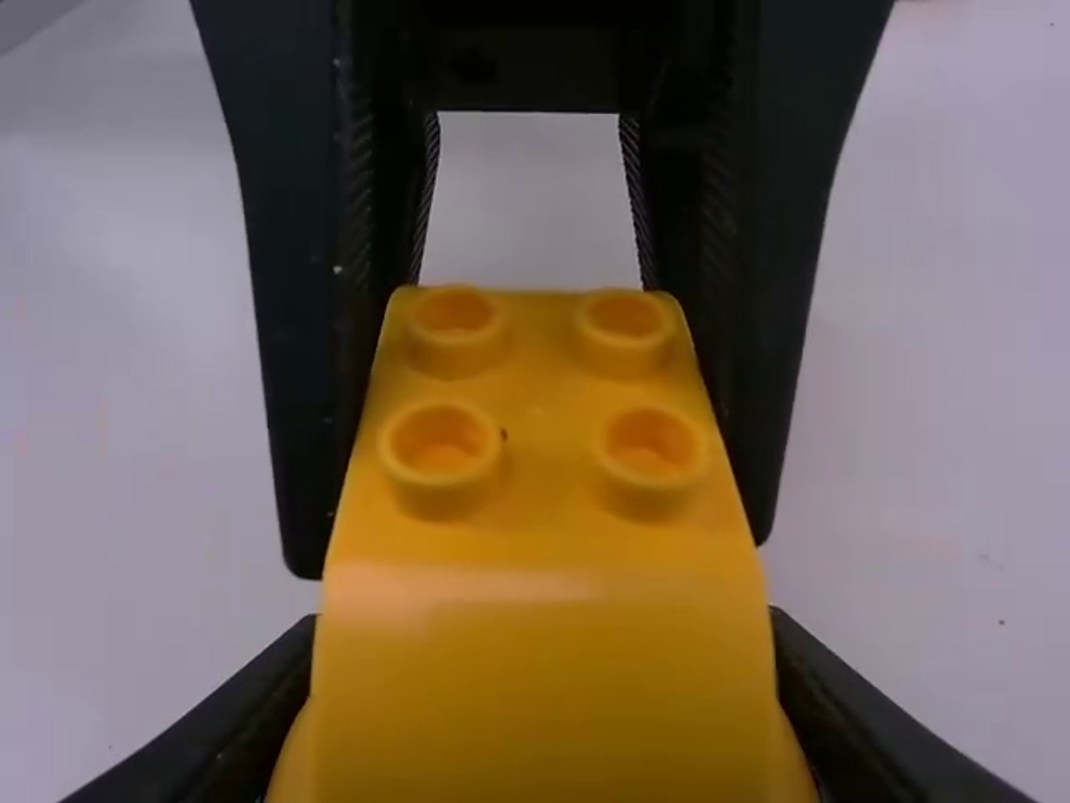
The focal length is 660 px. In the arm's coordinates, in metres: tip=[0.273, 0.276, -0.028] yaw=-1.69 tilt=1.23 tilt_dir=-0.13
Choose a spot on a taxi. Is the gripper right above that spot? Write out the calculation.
Taxi: at (544, 519)
Going straight down, the gripper lands at: (541, 649)
Gap right in the image ≈ 0.000 m
Gap up in the image ≈ -0.011 m (measured parallel to the ground, though from here the point appears above the landing spot)
Image right, in the arm's axes = (cos(yaw), sin(yaw)) = (cos(-1.69), sin(-1.69)) = (-0.119, -0.993)
Image up, in the arm's axes = (-sin(yaw), cos(yaw)) = (0.993, -0.119)
Move = gap right × image right + gap up × image up = 0.000 × (-0.119, -0.993) + (-0.011) × (0.993, -0.119) = (-0.011, 0.001) m
New position = tip + move = (0.273, 0.276) + (-0.011, 0.001) = (0.262, 0.277) m
Distance to move = √((-0.011)² + 0.001²) = 0.011 m
Lined up (within 0.02 m)? 0.011 < 0.02, so yes
